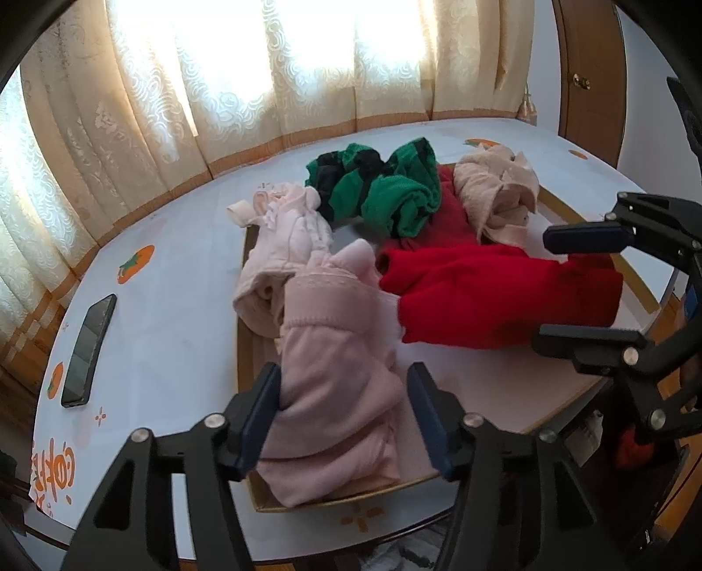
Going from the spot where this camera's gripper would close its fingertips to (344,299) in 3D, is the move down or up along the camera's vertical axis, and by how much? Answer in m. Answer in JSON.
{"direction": "up", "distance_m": 0.034}

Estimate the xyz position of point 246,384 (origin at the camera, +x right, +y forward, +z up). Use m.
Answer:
(-0.054, 0.135, -0.047)

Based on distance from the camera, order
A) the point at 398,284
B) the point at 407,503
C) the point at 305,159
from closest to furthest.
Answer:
the point at 407,503 < the point at 398,284 < the point at 305,159

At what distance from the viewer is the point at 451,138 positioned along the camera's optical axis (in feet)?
1.220

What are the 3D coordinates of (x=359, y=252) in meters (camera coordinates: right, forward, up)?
(0.007, 0.125, 0.022)

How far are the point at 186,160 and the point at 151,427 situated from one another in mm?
439

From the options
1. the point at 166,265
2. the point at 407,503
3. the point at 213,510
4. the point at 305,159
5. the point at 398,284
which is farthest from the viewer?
the point at 305,159

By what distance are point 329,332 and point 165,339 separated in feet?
0.557

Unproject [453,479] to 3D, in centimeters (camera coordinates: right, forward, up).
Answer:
(3.1, 5.9, -5.2)

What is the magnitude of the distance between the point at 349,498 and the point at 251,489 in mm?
42

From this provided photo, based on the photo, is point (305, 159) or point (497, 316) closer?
point (497, 316)

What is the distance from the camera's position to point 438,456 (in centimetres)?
6.8

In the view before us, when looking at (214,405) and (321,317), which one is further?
(214,405)

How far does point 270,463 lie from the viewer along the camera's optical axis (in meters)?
0.091

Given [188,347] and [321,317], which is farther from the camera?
[188,347]

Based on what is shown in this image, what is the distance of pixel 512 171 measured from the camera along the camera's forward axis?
171 millimetres

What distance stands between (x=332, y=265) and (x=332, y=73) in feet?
1.506

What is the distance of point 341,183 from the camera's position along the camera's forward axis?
186 mm

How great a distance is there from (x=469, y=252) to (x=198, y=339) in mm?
191

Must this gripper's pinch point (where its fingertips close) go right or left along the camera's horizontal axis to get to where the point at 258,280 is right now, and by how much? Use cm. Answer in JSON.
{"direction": "left", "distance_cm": 4.6}

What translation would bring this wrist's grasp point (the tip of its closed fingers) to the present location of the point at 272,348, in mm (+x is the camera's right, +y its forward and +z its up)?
(-44, 30, 4)

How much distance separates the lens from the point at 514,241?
0.154 m

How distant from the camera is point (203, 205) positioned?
0.351 metres

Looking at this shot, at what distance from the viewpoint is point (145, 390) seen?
6.13 inches

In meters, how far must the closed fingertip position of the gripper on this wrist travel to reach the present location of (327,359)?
0.038

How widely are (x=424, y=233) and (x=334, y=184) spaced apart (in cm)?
7.9

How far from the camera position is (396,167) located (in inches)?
6.51
